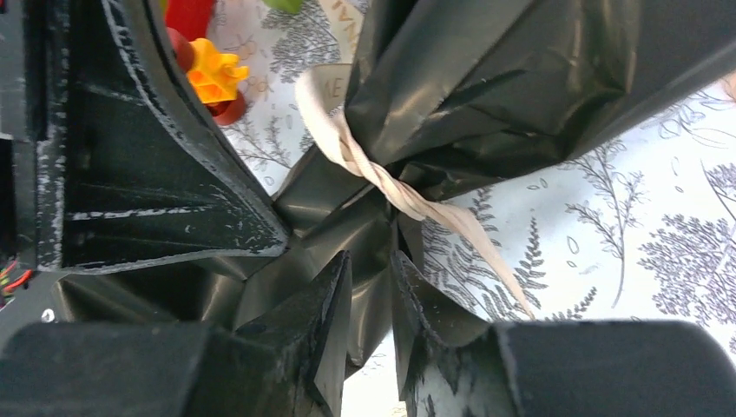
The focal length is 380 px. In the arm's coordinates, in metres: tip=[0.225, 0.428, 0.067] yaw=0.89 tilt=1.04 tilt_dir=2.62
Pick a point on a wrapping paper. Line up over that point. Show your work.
Wrapping paper: pixel (612, 225)
Spot straight below the gripper: (370, 259)
Error right in the picture: about 0.105 m
Error up in the picture: about 0.016 m
Picture right, in the arm's axes = (cos(yaw), sin(yaw)) = (cos(0.89), sin(0.89)) = (0.629, 0.777)
Picture up, in the arm's axes = (-sin(yaw), cos(yaw)) = (-0.777, 0.629)
Move = error right * picture right + error up * picture up = 0.105 * (0.629, 0.777) + 0.016 * (-0.777, 0.629) = (0.054, 0.092) m
Target = tip + move = (0.225, 0.428) + (0.054, 0.092) = (0.279, 0.520) m
Distance to move = sqrt(0.054^2 + 0.092^2) = 0.107 m
Lined up before moving (within 0.02 m)? 0.107 >= 0.02, so no
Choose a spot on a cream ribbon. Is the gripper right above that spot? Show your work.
Cream ribbon: pixel (323, 82)
Spot straight below the gripper: (370, 259)
Error right in the picture: about -0.016 m
Error up in the picture: about 0.072 m
Picture right, in the arm's axes = (cos(yaw), sin(yaw)) = (cos(0.89), sin(0.89)) = (0.629, 0.777)
Picture up, in the arm's axes = (-sin(yaw), cos(yaw)) = (-0.777, 0.629)
Move = error right * picture right + error up * picture up = -0.016 * (0.629, 0.777) + 0.072 * (-0.777, 0.629) = (-0.066, 0.033) m
Target = tip + move = (0.225, 0.428) + (-0.066, 0.033) = (0.159, 0.461) m
Distance to move = sqrt((-0.066)^2 + 0.033^2) = 0.074 m
Lined up (within 0.02 m)? 0.074 >= 0.02, so no
